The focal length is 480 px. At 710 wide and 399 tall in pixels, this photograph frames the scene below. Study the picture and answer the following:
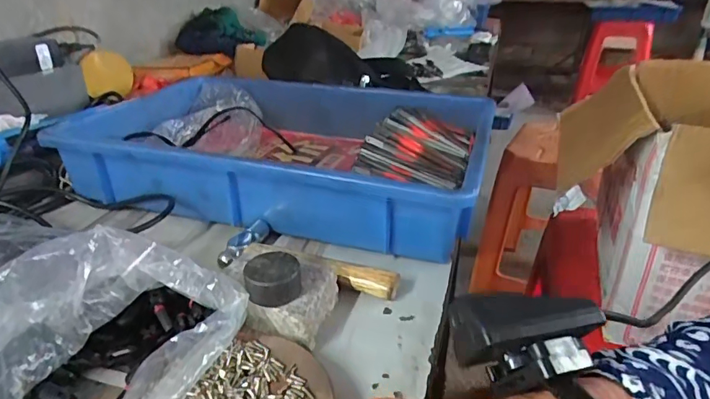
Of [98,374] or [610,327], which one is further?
[610,327]

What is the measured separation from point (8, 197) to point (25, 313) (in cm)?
28.1

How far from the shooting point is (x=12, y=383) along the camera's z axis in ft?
0.863

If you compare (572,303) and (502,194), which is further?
(502,194)

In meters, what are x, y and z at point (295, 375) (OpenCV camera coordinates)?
(-0.036, 0.106, 0.289)

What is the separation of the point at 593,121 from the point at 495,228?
66.5cm

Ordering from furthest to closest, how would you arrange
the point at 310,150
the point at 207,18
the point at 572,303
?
the point at 207,18
the point at 310,150
the point at 572,303

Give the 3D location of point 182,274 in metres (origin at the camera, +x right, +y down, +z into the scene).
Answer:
(-0.112, 0.049, 0.310)

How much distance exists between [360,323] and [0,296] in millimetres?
219

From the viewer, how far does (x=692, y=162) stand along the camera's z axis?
1.288ft

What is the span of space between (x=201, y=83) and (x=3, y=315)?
0.496 meters

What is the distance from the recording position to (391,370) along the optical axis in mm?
310

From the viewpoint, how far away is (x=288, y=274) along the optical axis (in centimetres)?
32.0

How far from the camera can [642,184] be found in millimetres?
448

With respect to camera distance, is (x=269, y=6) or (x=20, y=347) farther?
(x=269, y=6)

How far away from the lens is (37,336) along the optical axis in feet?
0.910

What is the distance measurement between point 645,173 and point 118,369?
462 mm

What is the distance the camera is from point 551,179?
3.798 ft

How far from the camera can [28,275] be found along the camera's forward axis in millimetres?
265

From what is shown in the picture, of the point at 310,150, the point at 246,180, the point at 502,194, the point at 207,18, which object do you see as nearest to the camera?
the point at 246,180

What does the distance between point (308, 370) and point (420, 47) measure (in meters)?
1.164

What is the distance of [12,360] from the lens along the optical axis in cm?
26.4

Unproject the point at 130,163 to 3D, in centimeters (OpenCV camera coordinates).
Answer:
(-21.7, -3.5, 46.2)
